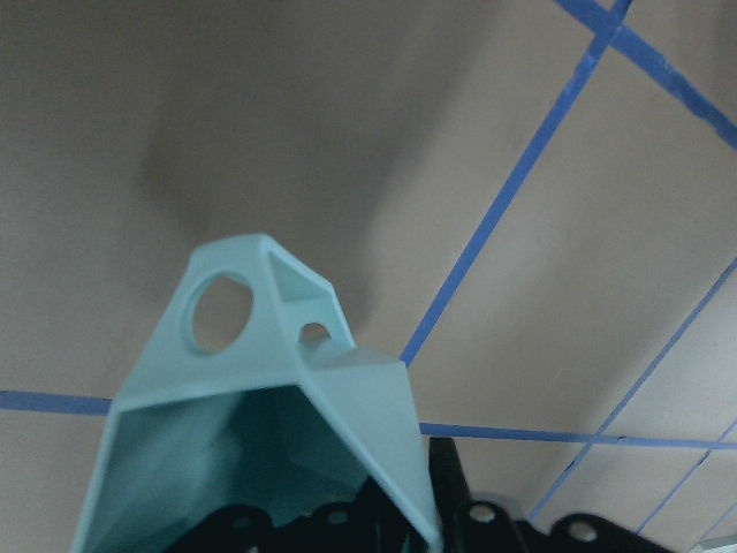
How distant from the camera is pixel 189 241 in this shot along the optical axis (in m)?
0.208

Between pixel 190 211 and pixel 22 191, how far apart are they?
0.054 metres

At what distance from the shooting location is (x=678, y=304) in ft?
1.284

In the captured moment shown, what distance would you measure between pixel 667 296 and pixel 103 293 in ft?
1.173

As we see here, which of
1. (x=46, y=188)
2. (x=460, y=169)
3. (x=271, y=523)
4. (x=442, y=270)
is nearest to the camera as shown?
(x=271, y=523)

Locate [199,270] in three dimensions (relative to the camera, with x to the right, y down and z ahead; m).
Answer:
(-0.050, -0.003, 0.157)

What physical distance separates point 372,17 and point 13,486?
248 millimetres

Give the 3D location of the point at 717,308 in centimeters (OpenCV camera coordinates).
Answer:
(27.3, 2.3, 42.0)

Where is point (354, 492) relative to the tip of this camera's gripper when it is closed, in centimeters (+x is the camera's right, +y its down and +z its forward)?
(-1.9, 2.6, 4.7)

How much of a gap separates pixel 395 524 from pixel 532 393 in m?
0.284

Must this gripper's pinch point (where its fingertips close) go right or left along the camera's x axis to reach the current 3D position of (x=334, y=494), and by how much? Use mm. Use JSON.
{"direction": "left", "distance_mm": 27}

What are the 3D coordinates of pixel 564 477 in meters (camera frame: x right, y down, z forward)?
(0.170, 0.175, 0.470)

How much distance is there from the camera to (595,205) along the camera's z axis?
0.968 feet

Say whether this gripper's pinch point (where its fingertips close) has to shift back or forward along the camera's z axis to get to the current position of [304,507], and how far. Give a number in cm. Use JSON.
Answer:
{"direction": "forward", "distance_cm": 4.1}

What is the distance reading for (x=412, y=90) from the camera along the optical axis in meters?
0.212

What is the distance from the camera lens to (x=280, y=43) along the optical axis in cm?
18.2

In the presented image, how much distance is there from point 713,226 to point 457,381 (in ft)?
0.661

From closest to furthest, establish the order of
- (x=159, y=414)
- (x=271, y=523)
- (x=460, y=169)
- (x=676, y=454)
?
(x=271, y=523) < (x=159, y=414) < (x=460, y=169) < (x=676, y=454)

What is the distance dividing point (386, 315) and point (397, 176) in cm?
7.6

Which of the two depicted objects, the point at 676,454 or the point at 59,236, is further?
the point at 676,454

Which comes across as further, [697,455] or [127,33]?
[697,455]

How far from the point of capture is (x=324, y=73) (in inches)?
7.64

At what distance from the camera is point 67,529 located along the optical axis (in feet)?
0.856

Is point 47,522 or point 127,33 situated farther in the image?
point 47,522

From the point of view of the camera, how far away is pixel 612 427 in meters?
0.456

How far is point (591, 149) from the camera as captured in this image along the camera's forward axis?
0.887 ft

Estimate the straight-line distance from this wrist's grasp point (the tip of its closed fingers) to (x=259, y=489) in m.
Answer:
0.070
